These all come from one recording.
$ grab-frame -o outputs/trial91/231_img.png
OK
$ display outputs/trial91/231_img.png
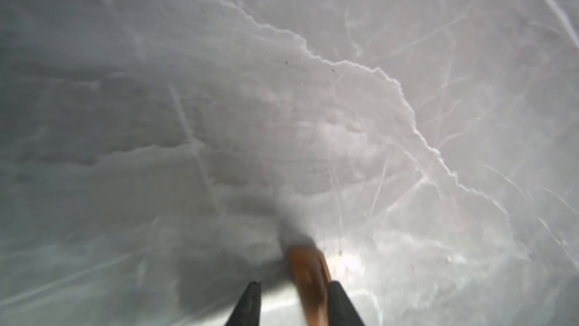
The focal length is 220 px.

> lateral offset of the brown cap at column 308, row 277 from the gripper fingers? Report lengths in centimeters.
right 0.7
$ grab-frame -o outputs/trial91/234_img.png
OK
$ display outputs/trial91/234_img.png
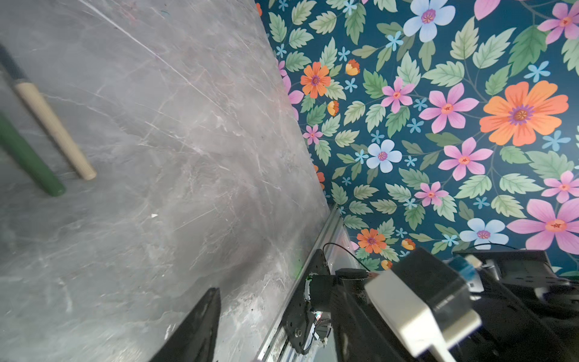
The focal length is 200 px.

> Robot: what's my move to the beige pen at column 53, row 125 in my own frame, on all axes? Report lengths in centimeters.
left 18.4 / up 5.3 / forward 11.2
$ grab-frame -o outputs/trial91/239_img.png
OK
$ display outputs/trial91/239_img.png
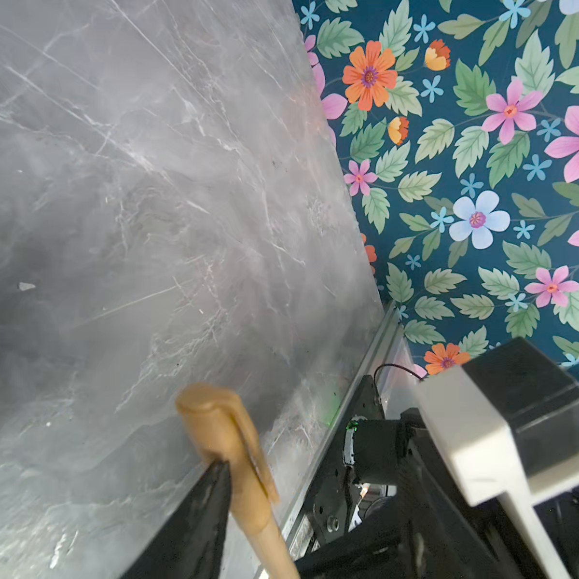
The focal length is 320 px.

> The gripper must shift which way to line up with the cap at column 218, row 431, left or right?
left
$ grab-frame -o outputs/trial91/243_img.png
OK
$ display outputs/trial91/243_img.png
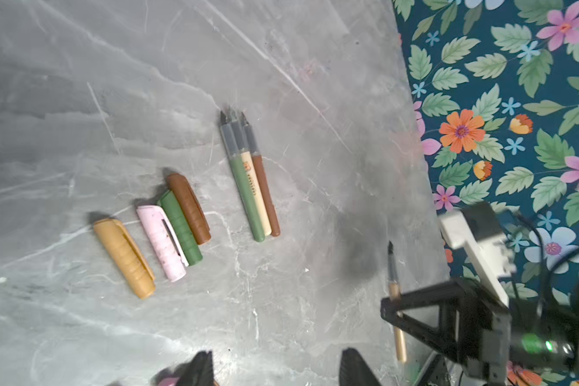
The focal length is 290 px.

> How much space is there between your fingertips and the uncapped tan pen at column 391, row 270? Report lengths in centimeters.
31.6
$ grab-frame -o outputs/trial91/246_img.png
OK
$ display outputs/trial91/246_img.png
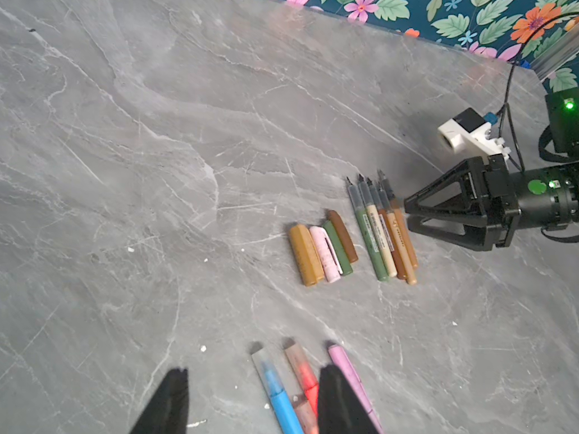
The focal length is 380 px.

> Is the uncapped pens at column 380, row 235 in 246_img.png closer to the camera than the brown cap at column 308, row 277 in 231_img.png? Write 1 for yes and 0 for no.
0
